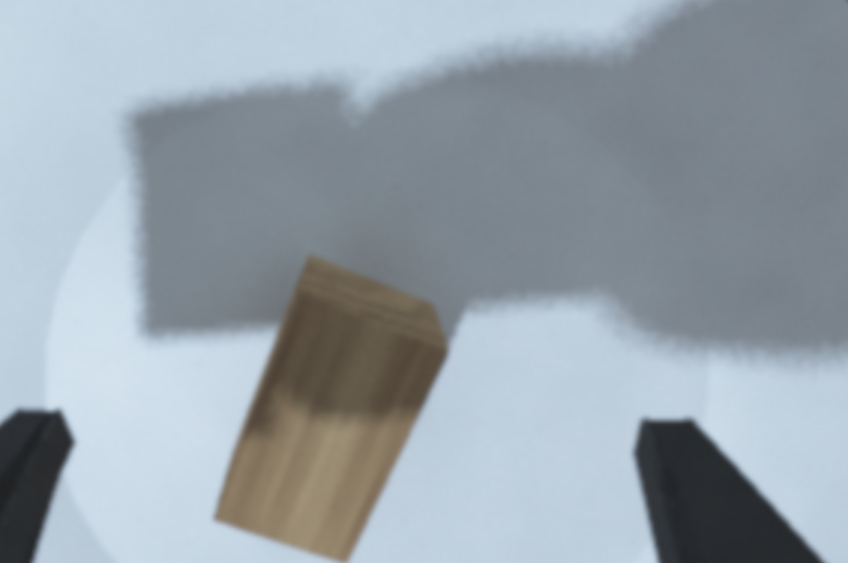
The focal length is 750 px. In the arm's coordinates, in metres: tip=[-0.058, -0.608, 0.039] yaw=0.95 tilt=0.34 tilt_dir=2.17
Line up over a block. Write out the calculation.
Block: pixel (331, 411)
Spot straight below the gripper: (339, 379)
Error right in the picture: about -0.001 m
Error up in the picture: about -0.006 m
Picture right, in the arm's axes = (cos(yaw), sin(yaw)) = (cos(0.95), sin(0.95)) = (0.582, 0.813)
Picture up, in the arm's axes = (-sin(yaw), cos(yaw)) = (-0.813, 0.582)
Move = error right * picture right + error up * picture up = -0.001 * (0.582, 0.813) + (-0.006) * (-0.813, 0.582) = (0.004, -0.004) m
Target = tip + move = (-0.058, -0.608) + (0.004, -0.004) = (-0.054, -0.612) m
Length of the move = sqrt(0.004^2 + (-0.004)^2) = 0.006 m
Lined up before the move (within 0.02 m)? 0.006 < 0.02, so yes
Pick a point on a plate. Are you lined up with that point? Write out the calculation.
Plate: pixel (426, 133)
Spot straight below the gripper: (339, 379)
Error right in the picture: about 0.016 m
Error up in the picture: about 0.033 m
Picture right, in the arm's axes = (cos(yaw), sin(yaw)) = (cos(0.95), sin(0.95)) = (0.582, 0.813)
Picture up, in the arm's axes = (-sin(yaw), cos(yaw)) = (-0.813, 0.582)
Move = error right * picture right + error up * picture up = 0.016 * (0.582, 0.813) + 0.033 * (-0.813, 0.582) = (-0.018, 0.032) m
Target = tip + move = (-0.058, -0.608) + (-0.018, 0.032) = (-0.076, -0.576) m
Length of the move = sqrt((-0.018)^2 + 0.032^2) = 0.037 m
Lined up (within 0.02 m)? 0.037 >= 0.02, so no
